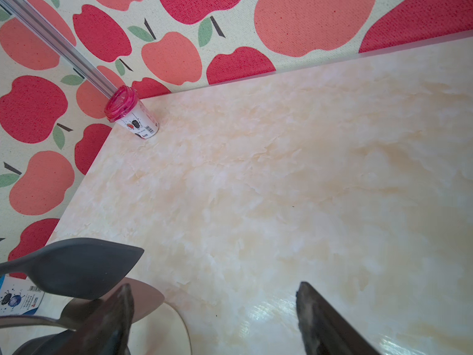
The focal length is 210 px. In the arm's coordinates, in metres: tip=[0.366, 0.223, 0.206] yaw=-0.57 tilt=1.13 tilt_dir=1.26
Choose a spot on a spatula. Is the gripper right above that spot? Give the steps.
Spatula: at (76, 267)
Going straight down, the gripper lands at: (295, 316)
Gap right in the picture ≈ -0.148 m
Gap up in the picture ≈ 0.029 m
Picture right, in the arm's axes = (cos(yaw), sin(yaw)) = (cos(-0.57), sin(-0.57)) = (0.842, -0.540)
Picture up, in the arm's axes = (-sin(yaw), cos(yaw)) = (0.540, 0.842)
Move = gap right · picture right + gap up · picture up = -0.148 · (0.842, -0.540) + 0.029 · (0.540, 0.842) = (-0.109, 0.104) m
New position = tip + move = (0.366, 0.223) + (-0.109, 0.104) = (0.257, 0.327) m
Distance to move = √((-0.109)² + 0.104²) = 0.151 m
Lined up (within 0.02 m)? 0.151 ≥ 0.02, so no
